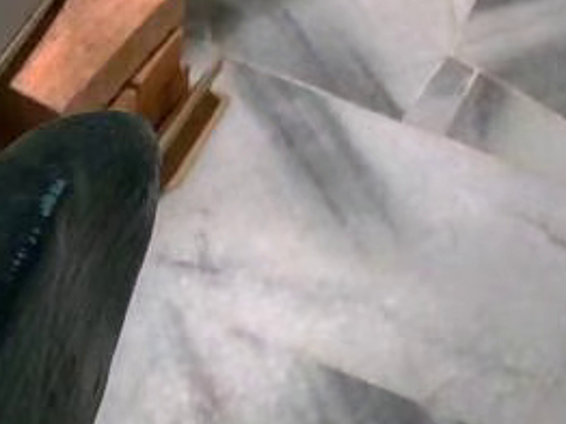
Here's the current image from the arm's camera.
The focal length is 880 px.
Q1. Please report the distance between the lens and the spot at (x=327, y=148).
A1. 102 cm

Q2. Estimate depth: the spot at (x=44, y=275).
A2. 7 cm

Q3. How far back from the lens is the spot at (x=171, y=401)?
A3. 86 cm

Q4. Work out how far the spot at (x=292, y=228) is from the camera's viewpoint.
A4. 96 cm

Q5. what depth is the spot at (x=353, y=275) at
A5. 94 cm

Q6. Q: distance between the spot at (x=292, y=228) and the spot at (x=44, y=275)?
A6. 89 cm

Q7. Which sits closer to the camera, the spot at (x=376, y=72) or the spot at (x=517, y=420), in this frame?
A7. the spot at (x=517, y=420)

